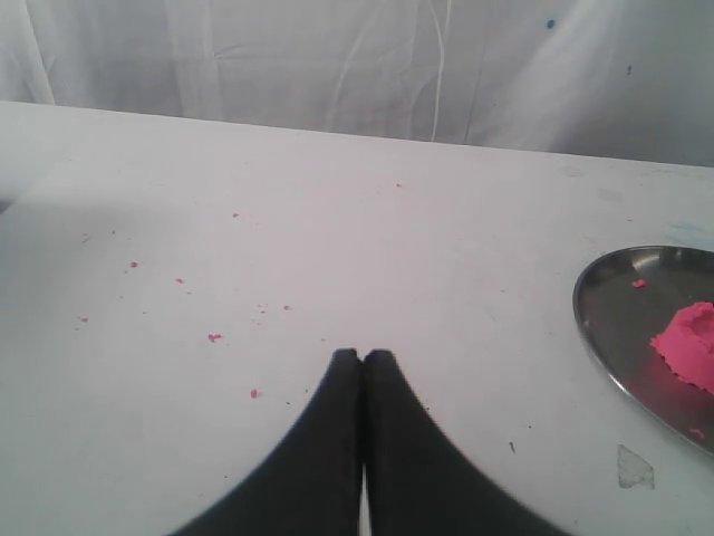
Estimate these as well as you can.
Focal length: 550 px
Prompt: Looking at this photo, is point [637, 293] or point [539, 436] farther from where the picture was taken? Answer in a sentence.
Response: Point [637, 293] is further.

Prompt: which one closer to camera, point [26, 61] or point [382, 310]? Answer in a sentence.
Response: Point [382, 310] is nearer the lens.

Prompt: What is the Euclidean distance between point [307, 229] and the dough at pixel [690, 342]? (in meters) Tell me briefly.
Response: Roughly 0.323m in a straight line.

